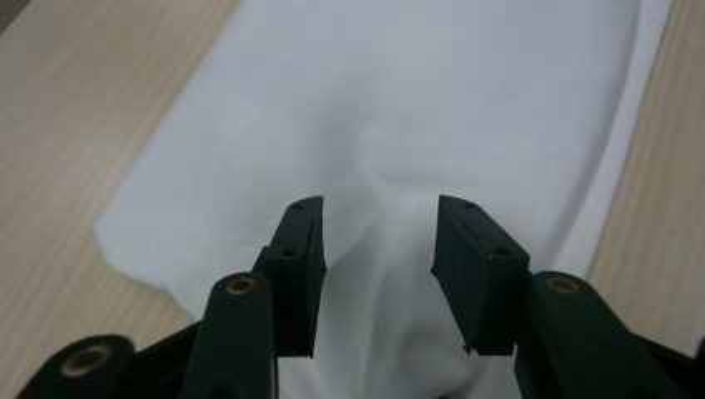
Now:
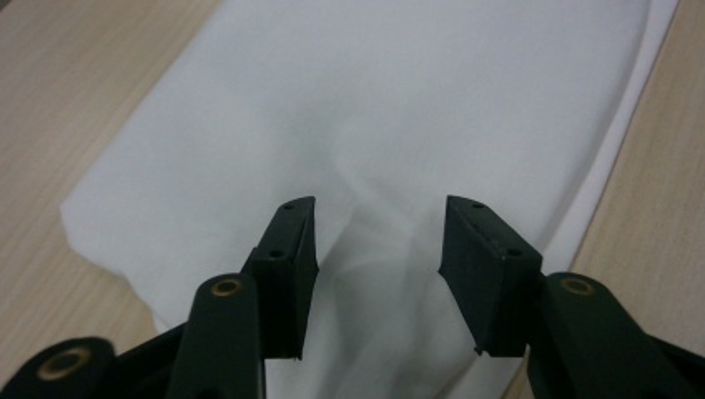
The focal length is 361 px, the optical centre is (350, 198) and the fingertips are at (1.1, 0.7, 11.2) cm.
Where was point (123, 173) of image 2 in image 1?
[157, 188]
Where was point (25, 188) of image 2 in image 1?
[53, 208]
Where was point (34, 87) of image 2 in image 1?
[49, 106]
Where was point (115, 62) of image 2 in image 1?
[131, 77]
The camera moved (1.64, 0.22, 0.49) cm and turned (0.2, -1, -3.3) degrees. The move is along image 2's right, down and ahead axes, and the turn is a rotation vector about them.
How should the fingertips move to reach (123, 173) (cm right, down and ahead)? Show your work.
Match in image 1: (157, 188)
Lens distortion: small
With the camera's turn undone = (157, 188) rotated by (-0.2, 1, 3.3) degrees = (166, 179)
Disparity in x = 166 - 123 = 43 px
Pixels from centre = 166 - 350 = -184 px
Depth = (focal length * move right - pixels from centre * move ahead) / disparity = (361 * 1.64 - (-184) * 0.49) / 43 = (592.04 - (-90.16)) / 43 = 682.2 / 43 = 15.9 cm
Right of the camera = (x - centre x) * depth / focal length = (123 - 350) * 15.9 / 361 = -10.0 cm
Down from the camera = (y - centre y) * depth / focal length = (173 - 198) * 15.9 / 361 = -1.1 cm
Offset = (right, down, depth) - fingertips = (-10.0, -1.1, 15.9) - (1.1, 0.7, 11.2) = (-11.1, -1.8, 4.7) cm
Between the fingers? no
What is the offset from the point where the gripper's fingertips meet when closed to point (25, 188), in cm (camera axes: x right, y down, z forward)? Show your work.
Match in image 1: (53, 208)
Lens distortion: small
With the camera's turn undone = (53, 208) rotated by (-0.2, 1, 3.3) degrees = (63, 192)
Disparity in x = 63 - 25 = 38 px
Pixels from centre = 63 - 350 = -287 px
Depth = (focal length * move right - pixels from centre * move ahead) / disparity = (361 * 1.64 - (-287) * 0.49) / 38 = (592.04 - (-140.63)) / 38 = 732.67 / 38 = 19.3 cm
Right of the camera ≈ -17.6 cm
Down from the camera ≈ -0.6 cm
Offset = (right, down, depth) - fingertips = (-17.6, -0.6, 19.3) - (1.1, 0.7, 11.2) = (-18.7, -1.3, 8.1) cm
Between the fingers? no
